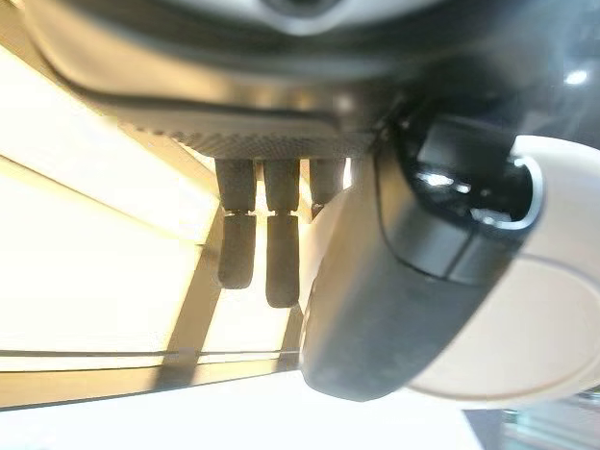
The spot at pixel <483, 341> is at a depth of 15.1 cm.
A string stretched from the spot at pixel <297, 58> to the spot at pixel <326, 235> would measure 8.7 cm.
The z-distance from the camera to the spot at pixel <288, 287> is 13.2 cm.
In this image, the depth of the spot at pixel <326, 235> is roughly 12.7 cm.
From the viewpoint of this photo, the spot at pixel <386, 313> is 6.3 cm away.
